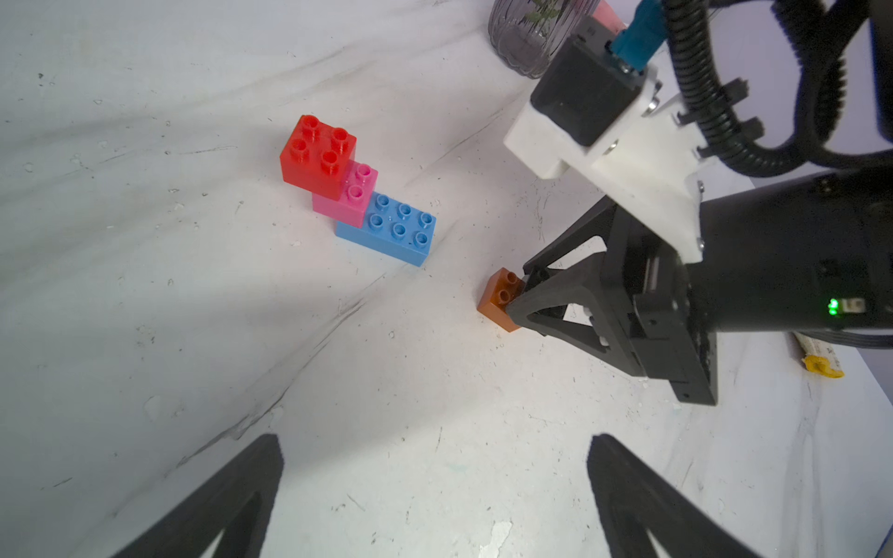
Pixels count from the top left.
the pink square plastic brick near (345, 210) separation from fingertips (meters)	0.140
finger-to-long light-blue studded plastic brick near (395, 231) gap (meters)	0.140
